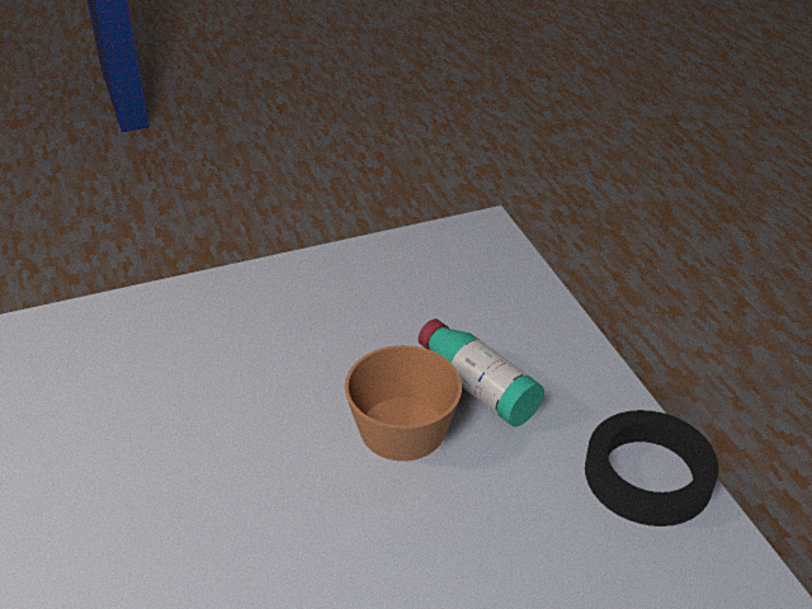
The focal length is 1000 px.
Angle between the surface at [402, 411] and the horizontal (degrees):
0
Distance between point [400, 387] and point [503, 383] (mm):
98
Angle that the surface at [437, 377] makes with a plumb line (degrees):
12
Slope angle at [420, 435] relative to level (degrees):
78
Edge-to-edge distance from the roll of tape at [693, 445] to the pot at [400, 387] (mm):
117
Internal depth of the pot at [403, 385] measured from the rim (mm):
52
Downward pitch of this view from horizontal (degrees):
40
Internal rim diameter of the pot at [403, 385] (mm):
95
